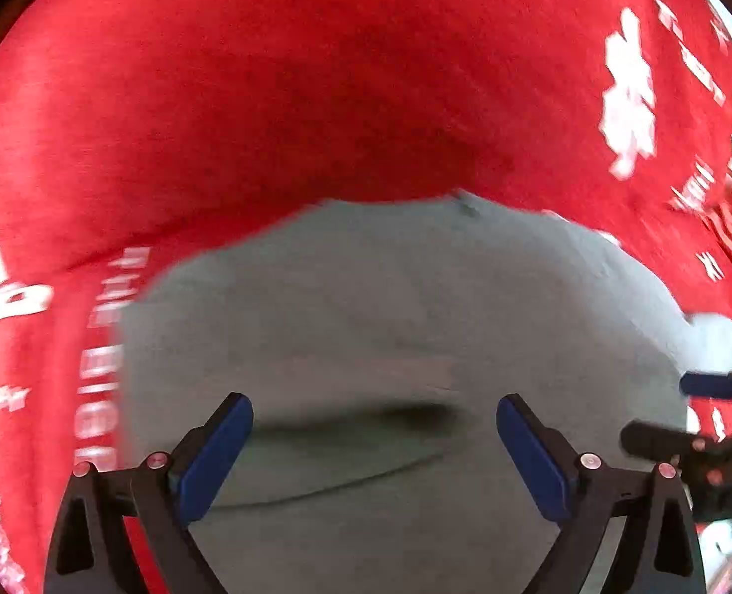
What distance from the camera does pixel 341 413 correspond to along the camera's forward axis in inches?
6.77

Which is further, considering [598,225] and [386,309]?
[598,225]

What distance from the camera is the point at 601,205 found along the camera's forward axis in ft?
1.036

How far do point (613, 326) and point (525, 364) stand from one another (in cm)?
12.7

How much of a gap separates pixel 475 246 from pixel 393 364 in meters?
0.137

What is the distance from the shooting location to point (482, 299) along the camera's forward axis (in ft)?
0.748

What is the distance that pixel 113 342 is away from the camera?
194mm

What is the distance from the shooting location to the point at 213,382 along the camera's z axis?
0.589 feet

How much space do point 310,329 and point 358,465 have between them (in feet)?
0.317

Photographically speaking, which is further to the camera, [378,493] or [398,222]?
[398,222]

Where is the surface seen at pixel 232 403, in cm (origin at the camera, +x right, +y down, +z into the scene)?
(-4.8, 3.8, 9.8)

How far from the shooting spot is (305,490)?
14.2 cm

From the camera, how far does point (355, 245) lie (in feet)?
0.831

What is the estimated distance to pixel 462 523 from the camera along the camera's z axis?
13.1 centimetres

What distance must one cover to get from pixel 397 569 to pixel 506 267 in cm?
24.5

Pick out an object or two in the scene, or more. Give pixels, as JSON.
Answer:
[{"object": "red printed cloth", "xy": [321, 93]}]

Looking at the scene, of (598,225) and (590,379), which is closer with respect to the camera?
(590,379)

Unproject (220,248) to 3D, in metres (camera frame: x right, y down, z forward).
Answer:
(-0.129, -0.044, 0.248)
